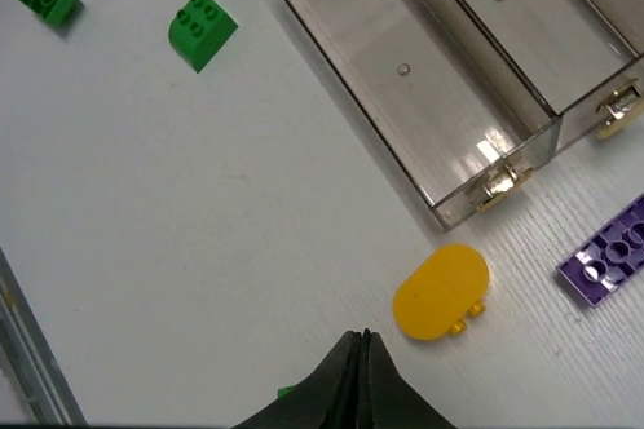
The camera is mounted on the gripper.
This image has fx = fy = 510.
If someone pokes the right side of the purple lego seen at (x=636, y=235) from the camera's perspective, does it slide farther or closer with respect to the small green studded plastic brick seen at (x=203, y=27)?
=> closer
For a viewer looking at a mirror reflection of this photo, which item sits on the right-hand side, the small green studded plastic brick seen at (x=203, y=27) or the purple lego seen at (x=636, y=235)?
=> the small green studded plastic brick
